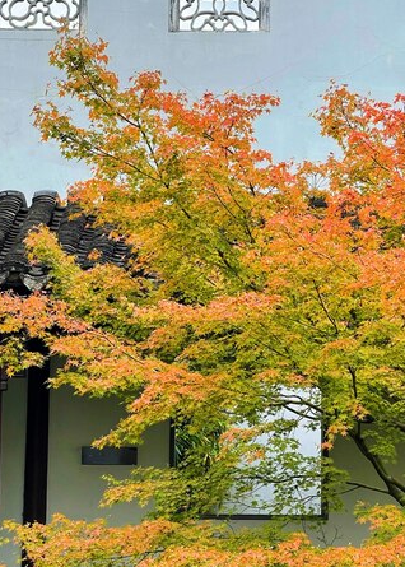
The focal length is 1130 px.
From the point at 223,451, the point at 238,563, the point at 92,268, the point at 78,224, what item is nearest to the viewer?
the point at 238,563

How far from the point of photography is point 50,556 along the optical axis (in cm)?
772

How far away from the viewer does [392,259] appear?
7.04 meters

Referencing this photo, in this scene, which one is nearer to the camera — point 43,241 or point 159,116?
point 159,116

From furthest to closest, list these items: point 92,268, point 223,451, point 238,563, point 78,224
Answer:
point 78,224 → point 92,268 → point 223,451 → point 238,563

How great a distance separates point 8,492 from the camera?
12160 mm

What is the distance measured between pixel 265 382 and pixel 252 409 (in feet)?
0.79

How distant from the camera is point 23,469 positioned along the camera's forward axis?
12193 mm

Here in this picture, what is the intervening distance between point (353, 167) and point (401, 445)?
3.74 m

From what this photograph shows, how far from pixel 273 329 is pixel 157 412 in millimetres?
1002

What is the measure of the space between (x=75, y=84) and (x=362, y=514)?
346 cm

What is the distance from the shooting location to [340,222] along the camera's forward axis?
728 cm

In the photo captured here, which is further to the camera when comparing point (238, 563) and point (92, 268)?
point (92, 268)

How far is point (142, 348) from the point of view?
26.5ft

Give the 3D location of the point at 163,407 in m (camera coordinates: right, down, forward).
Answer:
(-0.26, 0.82, 7.42)

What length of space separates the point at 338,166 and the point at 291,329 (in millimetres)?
2134

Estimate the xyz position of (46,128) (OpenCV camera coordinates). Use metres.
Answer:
(-1.05, -1.04, 7.64)

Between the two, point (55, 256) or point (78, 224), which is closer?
point (55, 256)

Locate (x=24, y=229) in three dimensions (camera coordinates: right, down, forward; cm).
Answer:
(-180, -54, 1148)

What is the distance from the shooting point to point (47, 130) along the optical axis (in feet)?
25.1

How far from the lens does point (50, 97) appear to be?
15565mm

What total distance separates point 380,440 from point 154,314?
7.02 feet

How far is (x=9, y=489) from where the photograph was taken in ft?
39.9
